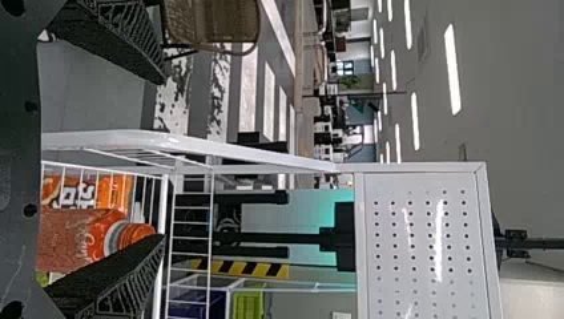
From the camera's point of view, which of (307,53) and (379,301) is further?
(307,53)

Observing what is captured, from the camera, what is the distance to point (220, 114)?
284.8 cm

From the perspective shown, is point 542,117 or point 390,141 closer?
point 542,117

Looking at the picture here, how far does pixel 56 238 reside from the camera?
272 millimetres

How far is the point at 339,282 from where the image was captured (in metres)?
1.958

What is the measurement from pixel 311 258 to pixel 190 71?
1.730 m

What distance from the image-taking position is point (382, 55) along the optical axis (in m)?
8.032

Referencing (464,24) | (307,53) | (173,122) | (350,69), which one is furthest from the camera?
(350,69)

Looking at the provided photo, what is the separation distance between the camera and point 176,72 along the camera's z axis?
2157 millimetres

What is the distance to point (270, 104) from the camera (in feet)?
15.294

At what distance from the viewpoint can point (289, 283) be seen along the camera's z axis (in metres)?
2.051

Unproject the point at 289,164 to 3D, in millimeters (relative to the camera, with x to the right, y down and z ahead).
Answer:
(10, 8, 392)

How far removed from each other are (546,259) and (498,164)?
1.017 metres

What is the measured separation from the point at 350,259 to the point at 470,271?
1000 mm

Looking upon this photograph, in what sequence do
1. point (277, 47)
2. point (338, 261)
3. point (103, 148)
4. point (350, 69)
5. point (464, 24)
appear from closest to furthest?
point (103, 148) → point (338, 261) → point (464, 24) → point (277, 47) → point (350, 69)

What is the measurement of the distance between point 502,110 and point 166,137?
11.220ft

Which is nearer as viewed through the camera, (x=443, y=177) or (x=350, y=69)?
(x=443, y=177)

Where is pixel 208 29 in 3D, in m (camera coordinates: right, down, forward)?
(-0.448, -0.780, 1.738)

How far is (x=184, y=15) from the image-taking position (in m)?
1.566

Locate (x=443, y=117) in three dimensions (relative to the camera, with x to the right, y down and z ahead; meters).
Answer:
(2.458, -0.621, 4.359)

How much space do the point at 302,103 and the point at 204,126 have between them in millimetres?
4835

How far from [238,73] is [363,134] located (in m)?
5.689

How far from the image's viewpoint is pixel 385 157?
808.0 cm
